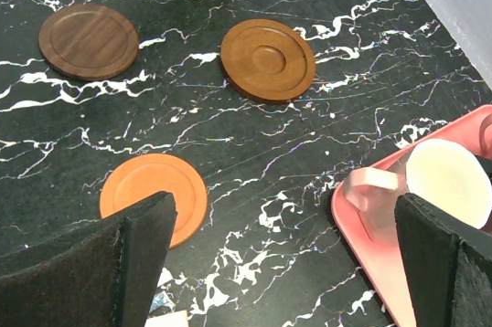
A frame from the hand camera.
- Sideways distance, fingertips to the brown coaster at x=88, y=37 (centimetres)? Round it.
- 20 cm left
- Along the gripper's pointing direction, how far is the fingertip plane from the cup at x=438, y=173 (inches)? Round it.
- 5 in
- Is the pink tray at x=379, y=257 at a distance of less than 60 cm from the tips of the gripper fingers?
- Yes
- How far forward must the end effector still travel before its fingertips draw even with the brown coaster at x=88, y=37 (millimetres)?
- 260 mm
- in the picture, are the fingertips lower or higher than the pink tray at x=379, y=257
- Higher
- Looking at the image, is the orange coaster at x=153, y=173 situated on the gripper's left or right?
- Left
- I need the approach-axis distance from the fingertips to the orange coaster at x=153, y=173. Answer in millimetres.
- 137 mm
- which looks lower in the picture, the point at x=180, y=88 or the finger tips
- The finger tips
